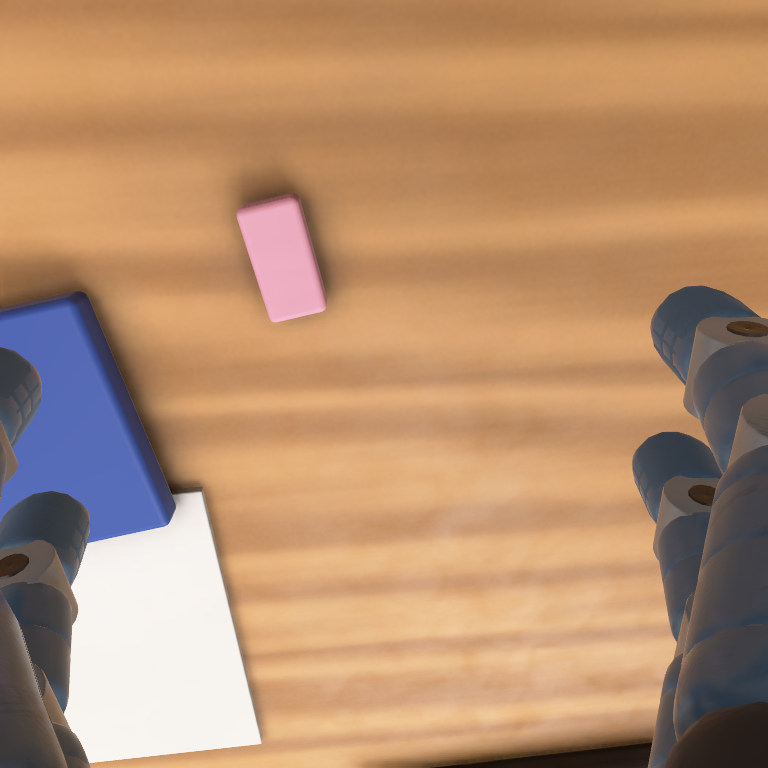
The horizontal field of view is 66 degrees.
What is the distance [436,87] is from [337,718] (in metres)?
0.387

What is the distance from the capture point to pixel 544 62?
234 millimetres

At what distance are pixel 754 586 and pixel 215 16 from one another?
24.7 centimetres

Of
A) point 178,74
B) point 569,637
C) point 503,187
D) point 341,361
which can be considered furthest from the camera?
point 569,637

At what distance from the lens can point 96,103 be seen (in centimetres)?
22.8

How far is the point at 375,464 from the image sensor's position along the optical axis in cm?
31.1

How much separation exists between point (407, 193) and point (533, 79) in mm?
67

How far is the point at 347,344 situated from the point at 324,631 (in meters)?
0.191

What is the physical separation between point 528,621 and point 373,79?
32.0 centimetres

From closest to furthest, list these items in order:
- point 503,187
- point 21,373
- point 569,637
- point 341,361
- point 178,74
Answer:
point 21,373, point 178,74, point 503,187, point 341,361, point 569,637

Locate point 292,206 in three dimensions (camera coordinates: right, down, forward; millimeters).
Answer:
(-37, -71, 235)

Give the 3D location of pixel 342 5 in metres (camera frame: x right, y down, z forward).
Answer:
(-0.016, -0.142, 0.220)

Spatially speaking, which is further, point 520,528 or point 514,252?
point 520,528

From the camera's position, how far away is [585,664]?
394 mm

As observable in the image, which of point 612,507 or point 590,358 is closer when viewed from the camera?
point 590,358

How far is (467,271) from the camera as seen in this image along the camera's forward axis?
0.882ft

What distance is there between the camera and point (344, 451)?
0.306 meters

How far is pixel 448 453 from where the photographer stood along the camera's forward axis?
31.2 centimetres

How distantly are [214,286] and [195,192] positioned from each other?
41mm

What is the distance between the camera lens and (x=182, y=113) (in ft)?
0.761

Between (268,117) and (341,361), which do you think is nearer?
(268,117)

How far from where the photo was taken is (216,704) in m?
0.376

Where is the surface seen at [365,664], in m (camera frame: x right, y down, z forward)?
(-0.012, 0.181, 0.377)
